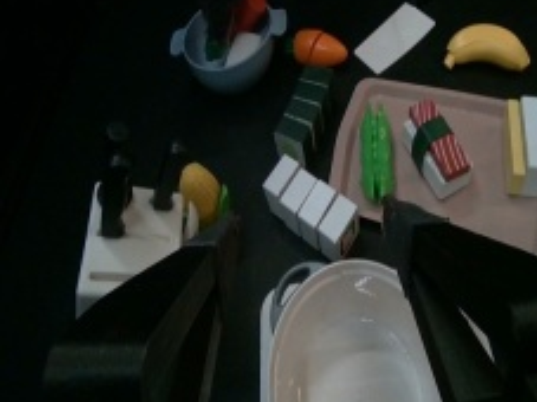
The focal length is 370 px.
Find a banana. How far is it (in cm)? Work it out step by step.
Pixel: (486, 43)
Opposite edges: (448, 47), (523, 47)
Size in pixels = 523 − 448 = 75 px
Physical size ≈ 9.2 cm
Distance = focal length × physical size / size in pixels = 370 × 9.2 / 75 = 45.4 cm
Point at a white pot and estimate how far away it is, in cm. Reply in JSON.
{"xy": [351, 367], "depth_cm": 30.0}
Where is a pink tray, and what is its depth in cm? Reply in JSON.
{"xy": [474, 218], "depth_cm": 39.8}
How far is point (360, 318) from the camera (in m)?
0.31
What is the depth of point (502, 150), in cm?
43.0
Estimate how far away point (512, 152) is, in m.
0.39
